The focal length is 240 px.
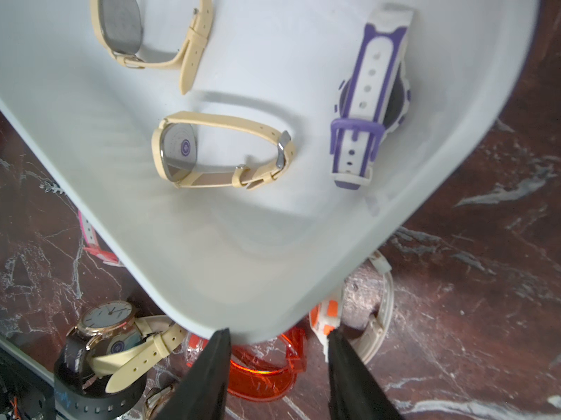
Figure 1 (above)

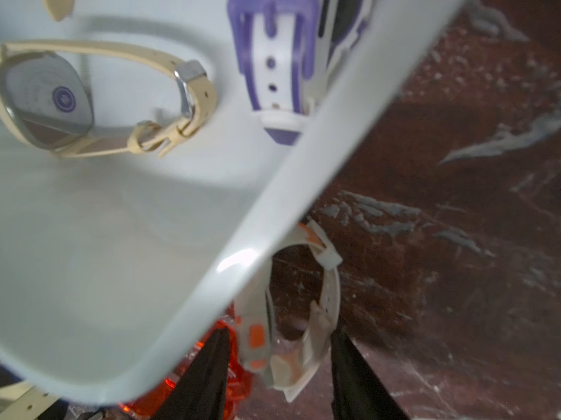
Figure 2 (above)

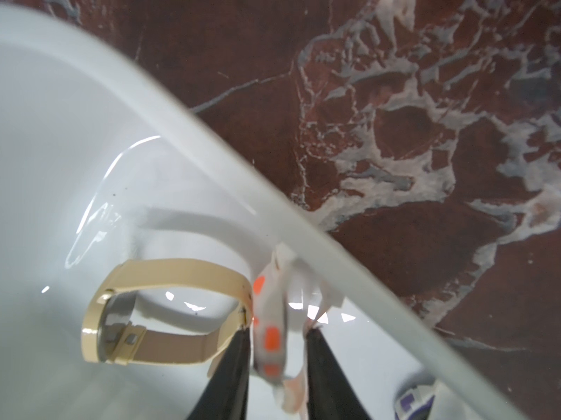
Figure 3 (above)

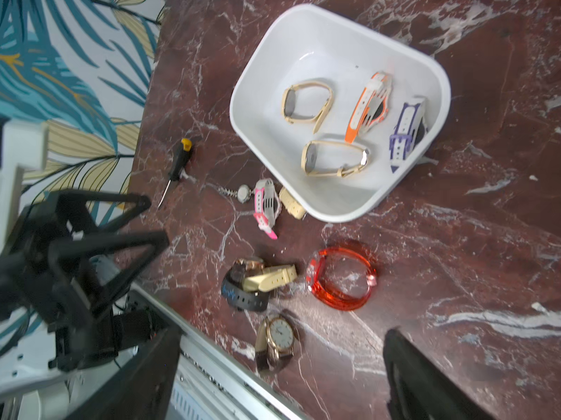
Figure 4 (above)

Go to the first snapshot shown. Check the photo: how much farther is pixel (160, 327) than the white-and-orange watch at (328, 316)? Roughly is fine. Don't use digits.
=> eight centimetres
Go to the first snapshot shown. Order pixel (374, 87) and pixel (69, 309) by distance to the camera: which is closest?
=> pixel (374, 87)
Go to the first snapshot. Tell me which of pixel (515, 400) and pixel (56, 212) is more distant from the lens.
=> pixel (56, 212)
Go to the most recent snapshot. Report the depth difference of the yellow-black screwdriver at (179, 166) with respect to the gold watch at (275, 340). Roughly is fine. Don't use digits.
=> eighteen centimetres
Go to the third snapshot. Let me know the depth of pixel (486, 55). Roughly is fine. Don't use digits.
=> nine centimetres
